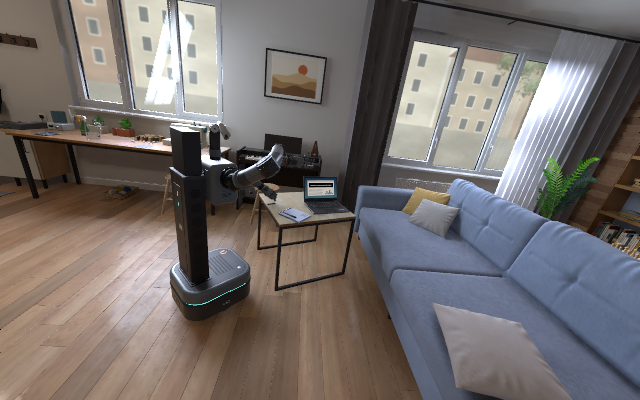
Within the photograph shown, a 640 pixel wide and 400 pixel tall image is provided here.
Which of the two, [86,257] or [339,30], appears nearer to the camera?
[86,257]

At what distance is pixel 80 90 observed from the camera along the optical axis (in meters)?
2.930

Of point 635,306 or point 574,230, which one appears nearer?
point 635,306

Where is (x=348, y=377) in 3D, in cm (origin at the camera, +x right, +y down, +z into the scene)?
(16.1, 100.4, 131.7)

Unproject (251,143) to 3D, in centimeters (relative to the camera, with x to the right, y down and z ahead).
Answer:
(-94.0, -77.5, 319.5)

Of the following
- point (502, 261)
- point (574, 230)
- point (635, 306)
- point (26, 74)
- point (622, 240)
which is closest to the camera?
point (635, 306)

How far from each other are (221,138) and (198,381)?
2728 mm

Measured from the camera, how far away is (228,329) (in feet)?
4.903

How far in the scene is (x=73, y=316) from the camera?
56.71 inches

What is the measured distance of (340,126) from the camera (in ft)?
10.385

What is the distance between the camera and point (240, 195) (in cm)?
315.2

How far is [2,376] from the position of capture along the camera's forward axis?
3.660 feet

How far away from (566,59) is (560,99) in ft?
1.510

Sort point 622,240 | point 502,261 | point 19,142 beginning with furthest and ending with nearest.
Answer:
point 622,240
point 19,142
point 502,261

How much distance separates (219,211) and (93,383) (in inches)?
79.97

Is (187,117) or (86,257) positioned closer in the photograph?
(86,257)

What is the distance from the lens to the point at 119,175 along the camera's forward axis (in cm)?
327.4

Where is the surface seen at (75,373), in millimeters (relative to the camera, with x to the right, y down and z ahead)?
(-1224, 868, 1165)

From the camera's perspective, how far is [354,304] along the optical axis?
1.831 m

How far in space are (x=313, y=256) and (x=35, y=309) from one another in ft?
6.353

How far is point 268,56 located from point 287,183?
1.600 metres

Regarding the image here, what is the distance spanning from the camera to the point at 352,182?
3.302 m

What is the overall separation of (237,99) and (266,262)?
2.118 metres
